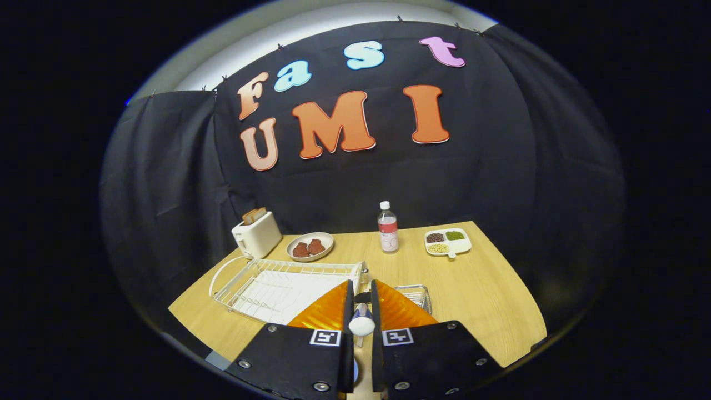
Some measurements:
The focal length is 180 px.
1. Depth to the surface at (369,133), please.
About 643 millimeters.
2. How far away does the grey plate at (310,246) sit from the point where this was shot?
About 648 millimeters.
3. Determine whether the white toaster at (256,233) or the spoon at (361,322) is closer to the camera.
The spoon.
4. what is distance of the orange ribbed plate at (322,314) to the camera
About 89 millimeters.
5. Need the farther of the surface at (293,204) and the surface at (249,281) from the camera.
The surface at (293,204).
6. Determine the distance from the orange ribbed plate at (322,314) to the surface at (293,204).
About 822 millimeters.
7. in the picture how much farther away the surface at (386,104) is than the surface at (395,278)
About 134 millimeters.
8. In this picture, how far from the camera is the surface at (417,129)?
About 598 millimeters.
